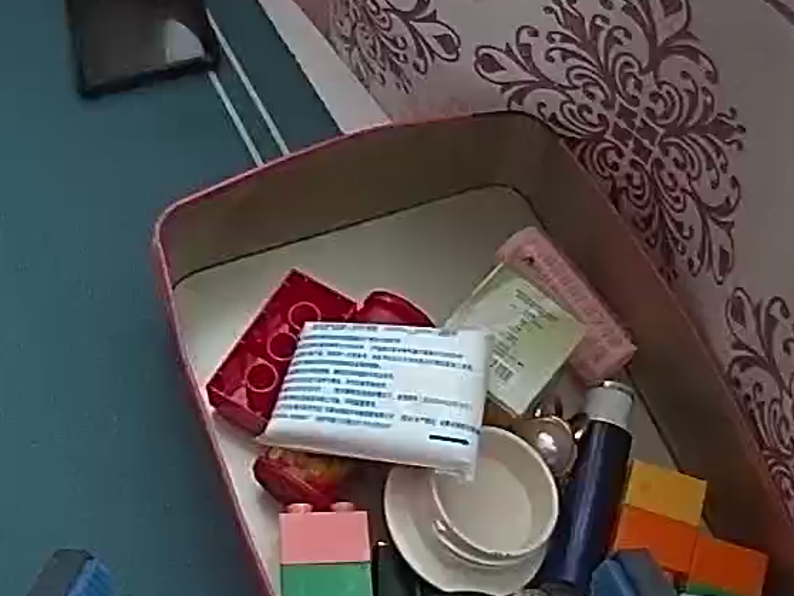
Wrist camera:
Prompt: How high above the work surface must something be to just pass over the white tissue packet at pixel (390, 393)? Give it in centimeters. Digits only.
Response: 6.9

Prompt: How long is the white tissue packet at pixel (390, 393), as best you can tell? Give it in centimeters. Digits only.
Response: 7.2

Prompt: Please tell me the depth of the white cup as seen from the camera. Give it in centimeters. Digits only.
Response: 29.8

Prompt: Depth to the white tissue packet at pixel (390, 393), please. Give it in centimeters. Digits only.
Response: 29.2

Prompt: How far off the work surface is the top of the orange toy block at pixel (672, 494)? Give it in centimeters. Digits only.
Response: 3.4

